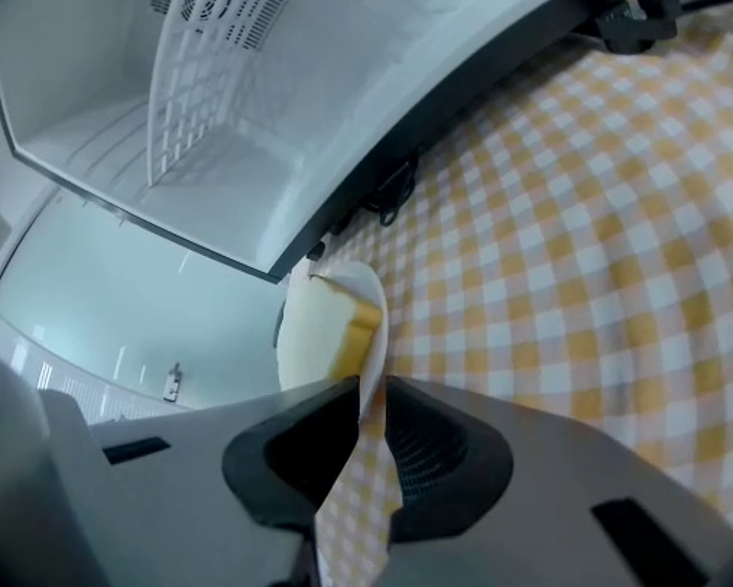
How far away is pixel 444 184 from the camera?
13.2 cm

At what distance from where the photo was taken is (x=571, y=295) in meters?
0.061

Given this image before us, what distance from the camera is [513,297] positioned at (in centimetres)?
8.0

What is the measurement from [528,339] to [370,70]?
0.326 m

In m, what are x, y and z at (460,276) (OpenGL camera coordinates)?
(0.048, 0.008, -0.105)

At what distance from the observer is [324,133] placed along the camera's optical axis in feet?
0.912

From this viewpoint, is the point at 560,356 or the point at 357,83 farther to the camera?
the point at 357,83

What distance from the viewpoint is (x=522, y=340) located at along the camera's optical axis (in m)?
0.073

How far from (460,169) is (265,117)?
0.312m

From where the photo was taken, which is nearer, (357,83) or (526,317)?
(526,317)

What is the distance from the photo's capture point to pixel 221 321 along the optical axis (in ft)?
3.813

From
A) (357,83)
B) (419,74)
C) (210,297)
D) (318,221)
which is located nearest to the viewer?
(419,74)

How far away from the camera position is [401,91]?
0.319ft

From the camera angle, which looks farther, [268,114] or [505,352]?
[268,114]

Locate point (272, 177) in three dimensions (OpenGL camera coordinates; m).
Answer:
(-0.146, 0.177, -0.294)

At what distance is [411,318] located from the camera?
126 millimetres

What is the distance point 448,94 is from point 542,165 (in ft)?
0.208

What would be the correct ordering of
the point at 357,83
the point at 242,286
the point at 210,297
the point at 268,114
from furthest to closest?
the point at 242,286
the point at 210,297
the point at 268,114
the point at 357,83

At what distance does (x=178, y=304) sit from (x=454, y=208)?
56.80 inches

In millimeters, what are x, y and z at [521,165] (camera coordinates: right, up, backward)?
(80, 65, -87)

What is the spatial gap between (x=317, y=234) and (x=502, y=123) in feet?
0.561

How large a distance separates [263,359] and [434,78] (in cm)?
145.0

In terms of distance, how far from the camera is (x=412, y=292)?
0.131 metres
